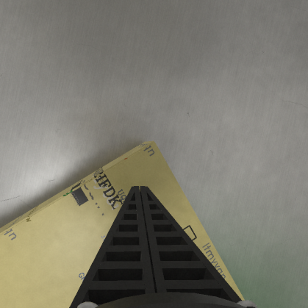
the book at (42, 251) distance to camera	130 millimeters
the spot at pixel (59, 6)-to-spot at pixel (285, 68) depth gap	47 millimeters
the book at (42, 251) to the spot at pixel (216, 34) straight line	199 millimeters
nearer the camera, the spot at pixel (175, 209) or the spot at pixel (216, 34)	the spot at pixel (175, 209)
range the spot at pixel (285, 68) to the spot at pixel (175, 209)	150 millimeters
